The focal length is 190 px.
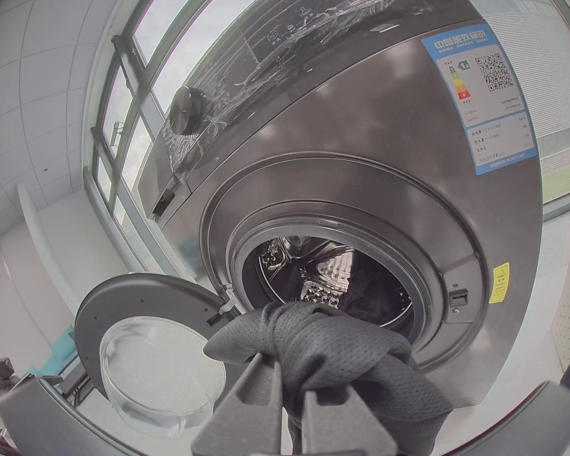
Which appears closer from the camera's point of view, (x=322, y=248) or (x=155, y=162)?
(x=155, y=162)

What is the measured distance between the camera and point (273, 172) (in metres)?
0.19

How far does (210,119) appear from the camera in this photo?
6.96 inches

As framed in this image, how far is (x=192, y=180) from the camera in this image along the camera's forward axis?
244 millimetres

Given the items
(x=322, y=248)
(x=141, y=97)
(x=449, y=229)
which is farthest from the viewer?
(x=141, y=97)

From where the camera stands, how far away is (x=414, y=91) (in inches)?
3.89

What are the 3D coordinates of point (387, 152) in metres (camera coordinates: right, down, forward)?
(0.081, -0.061, 0.131)

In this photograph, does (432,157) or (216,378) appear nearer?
(432,157)

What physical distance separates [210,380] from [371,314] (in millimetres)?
394

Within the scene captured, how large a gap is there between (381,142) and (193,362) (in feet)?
1.50

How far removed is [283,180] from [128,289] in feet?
1.15

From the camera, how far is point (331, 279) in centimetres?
59.1

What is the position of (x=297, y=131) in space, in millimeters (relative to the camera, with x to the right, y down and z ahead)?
(11, -86, 154)

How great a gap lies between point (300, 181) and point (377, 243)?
0.10 metres

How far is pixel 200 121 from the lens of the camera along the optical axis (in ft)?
0.60

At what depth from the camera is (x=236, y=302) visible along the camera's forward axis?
373mm

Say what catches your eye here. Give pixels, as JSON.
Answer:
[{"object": "garment", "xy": [334, 351]}]

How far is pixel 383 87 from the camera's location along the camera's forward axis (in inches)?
4.24
